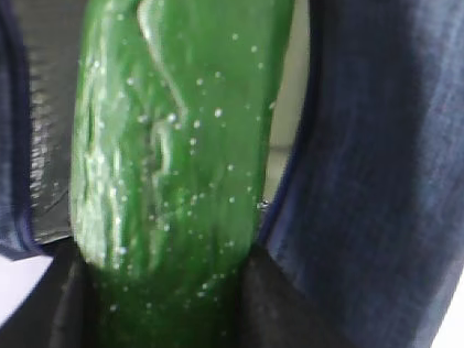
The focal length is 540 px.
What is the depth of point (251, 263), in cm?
10.4
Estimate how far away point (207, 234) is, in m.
0.091
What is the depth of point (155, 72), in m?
0.085
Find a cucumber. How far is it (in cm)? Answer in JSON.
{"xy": [192, 3], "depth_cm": 8.3}
